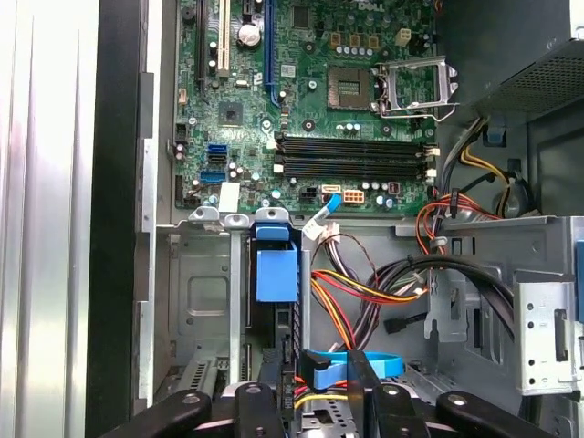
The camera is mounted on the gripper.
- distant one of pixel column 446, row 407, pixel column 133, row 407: pixel column 133, row 407
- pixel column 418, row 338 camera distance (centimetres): 34.9
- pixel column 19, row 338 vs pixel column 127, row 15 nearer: pixel column 127, row 15
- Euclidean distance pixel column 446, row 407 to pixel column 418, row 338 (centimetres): 26.4
